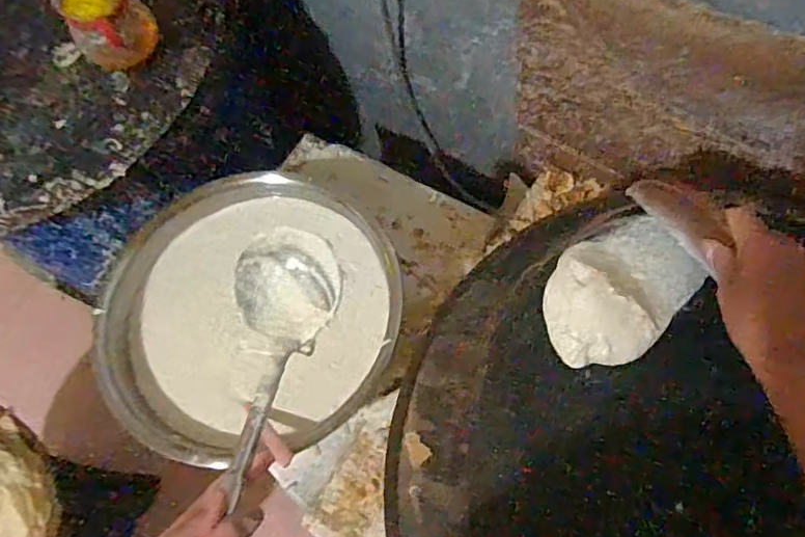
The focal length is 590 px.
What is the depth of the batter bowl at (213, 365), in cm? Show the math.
Endpoints: (94, 320), (400, 320)
Real size ~ 41.9 cm
Size in the image = 400 - 94 = 306 px
Distance = focal length * real size / size in the image = 590 * 41.9 / 306 = 80.8 cm
